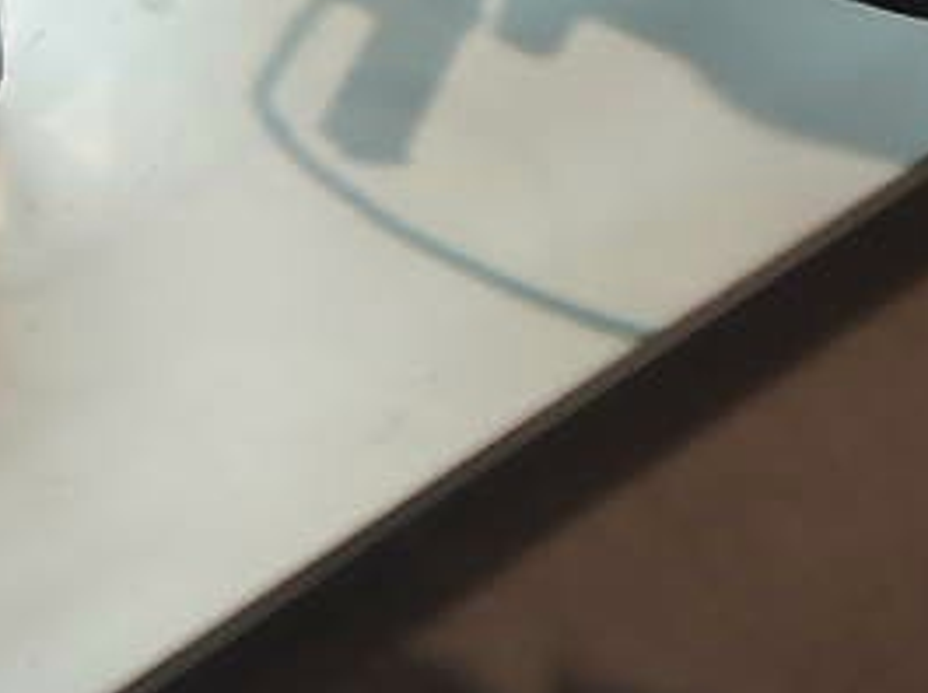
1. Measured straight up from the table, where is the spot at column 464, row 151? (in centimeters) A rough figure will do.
0 centimeters
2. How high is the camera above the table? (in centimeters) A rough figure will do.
30 centimeters
